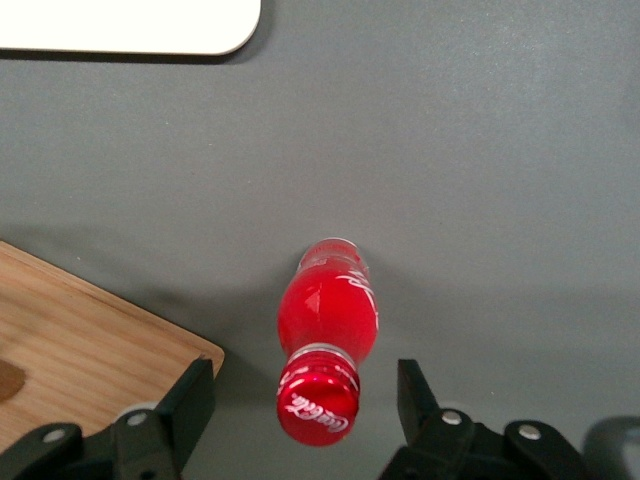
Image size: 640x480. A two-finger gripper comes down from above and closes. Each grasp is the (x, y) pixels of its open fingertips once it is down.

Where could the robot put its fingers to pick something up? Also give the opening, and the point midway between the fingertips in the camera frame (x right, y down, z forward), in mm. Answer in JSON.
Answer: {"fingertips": [[256, 359], [383, 368]], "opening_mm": 49, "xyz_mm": [-2, 48, 150]}

